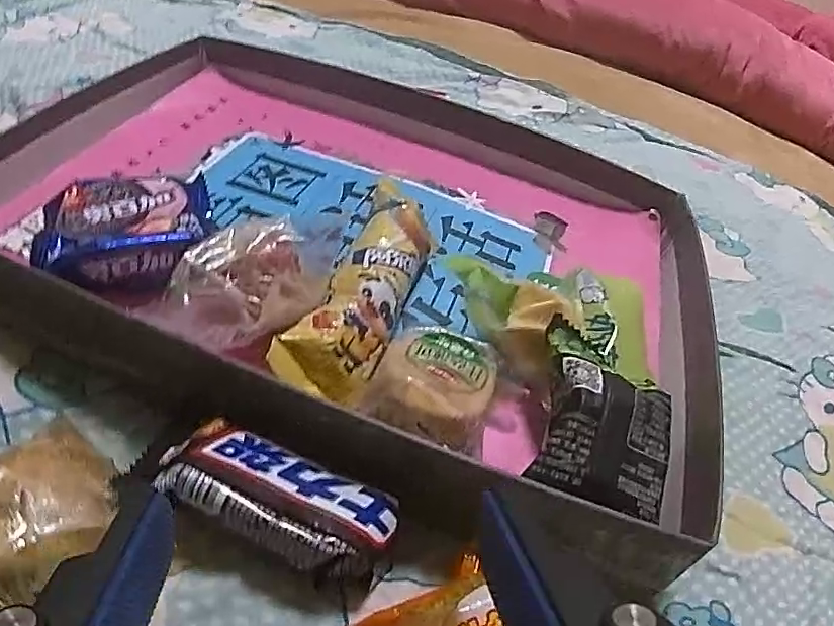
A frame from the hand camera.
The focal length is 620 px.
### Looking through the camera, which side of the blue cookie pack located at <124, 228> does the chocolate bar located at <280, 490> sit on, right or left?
right

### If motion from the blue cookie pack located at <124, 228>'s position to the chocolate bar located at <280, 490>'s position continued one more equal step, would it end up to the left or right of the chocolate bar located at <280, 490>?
right

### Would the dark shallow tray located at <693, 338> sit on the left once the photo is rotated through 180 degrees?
yes

